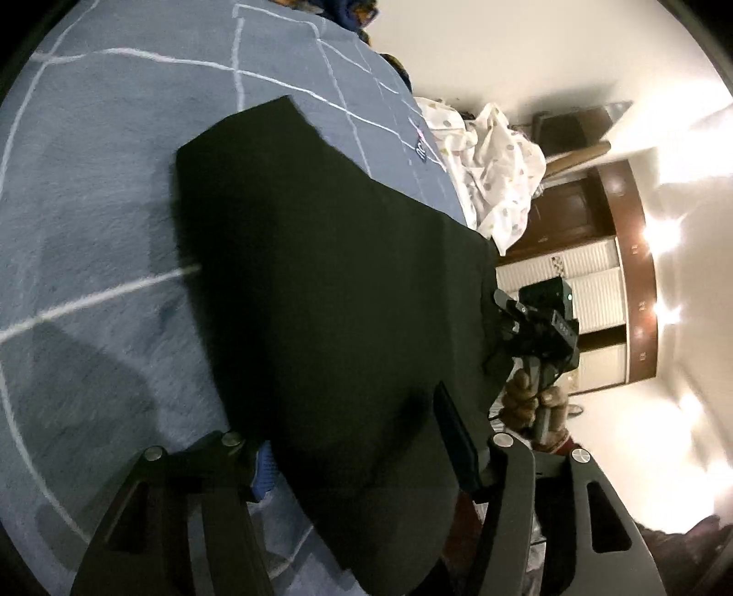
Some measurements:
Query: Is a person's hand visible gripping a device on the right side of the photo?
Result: Yes, a hand is holding a dark device on the right.
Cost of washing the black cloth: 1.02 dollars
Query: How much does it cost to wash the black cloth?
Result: 1.02 dollars
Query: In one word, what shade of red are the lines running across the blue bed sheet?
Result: White
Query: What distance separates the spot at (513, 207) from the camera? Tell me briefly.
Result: Roughly 82.6 centimeters.
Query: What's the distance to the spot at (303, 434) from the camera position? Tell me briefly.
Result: Somewhere near 8.7 centimeters.
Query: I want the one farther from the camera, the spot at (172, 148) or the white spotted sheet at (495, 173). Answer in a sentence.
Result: That's the white spotted sheet at (495, 173).
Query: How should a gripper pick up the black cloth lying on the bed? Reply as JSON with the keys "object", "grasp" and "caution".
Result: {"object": "black cloth", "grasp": "pinch an edge or corner between the jaws and lift slowly", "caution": "avoid catching the sheet underneath"}
